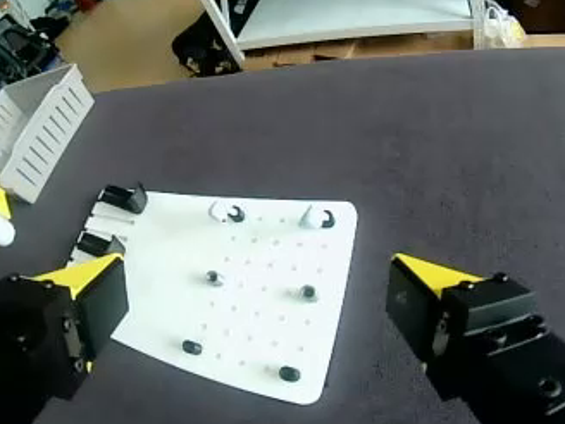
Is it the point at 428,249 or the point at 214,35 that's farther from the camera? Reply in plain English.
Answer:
The point at 214,35, it's more distant.
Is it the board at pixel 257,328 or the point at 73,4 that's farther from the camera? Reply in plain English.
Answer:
The point at 73,4, it's more distant.
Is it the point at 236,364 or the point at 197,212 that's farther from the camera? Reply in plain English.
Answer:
The point at 197,212, it's more distant.
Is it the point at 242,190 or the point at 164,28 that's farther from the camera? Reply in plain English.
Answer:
The point at 164,28, it's more distant.
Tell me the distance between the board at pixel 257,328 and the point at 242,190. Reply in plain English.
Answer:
13.5 centimetres or so.
